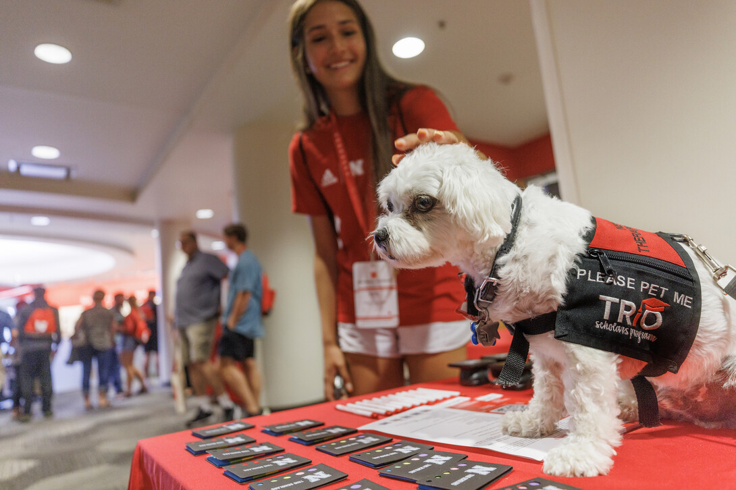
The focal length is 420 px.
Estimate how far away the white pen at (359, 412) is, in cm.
109.1
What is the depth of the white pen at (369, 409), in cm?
110.1
